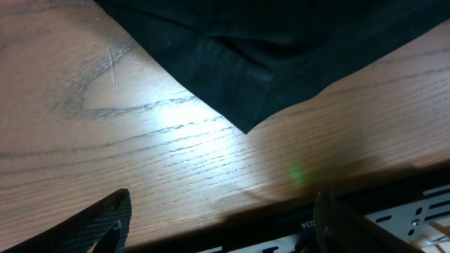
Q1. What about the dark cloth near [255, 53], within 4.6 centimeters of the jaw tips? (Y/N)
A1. N

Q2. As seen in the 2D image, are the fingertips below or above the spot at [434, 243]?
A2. above

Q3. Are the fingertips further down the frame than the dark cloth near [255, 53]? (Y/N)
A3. Y

